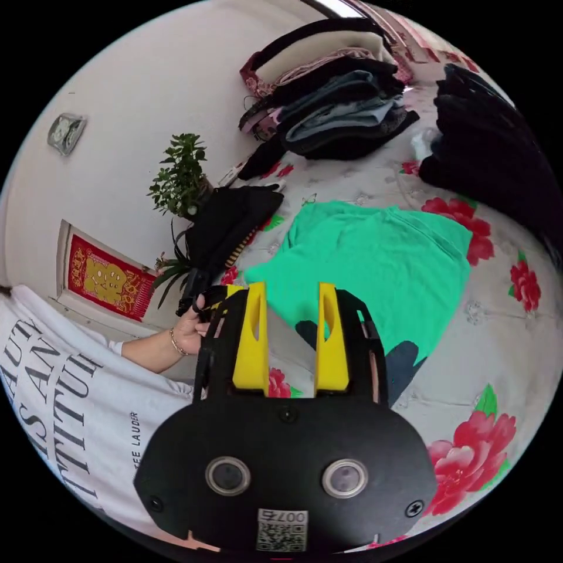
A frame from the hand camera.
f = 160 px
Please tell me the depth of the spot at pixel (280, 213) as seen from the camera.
18.6 in
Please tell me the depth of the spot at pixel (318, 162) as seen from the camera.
18.8 in
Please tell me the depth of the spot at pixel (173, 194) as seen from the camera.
24.7 in
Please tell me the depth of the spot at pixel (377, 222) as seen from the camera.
10.0 in
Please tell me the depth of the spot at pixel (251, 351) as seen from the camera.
2.8 in
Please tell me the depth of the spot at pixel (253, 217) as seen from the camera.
18.4 in
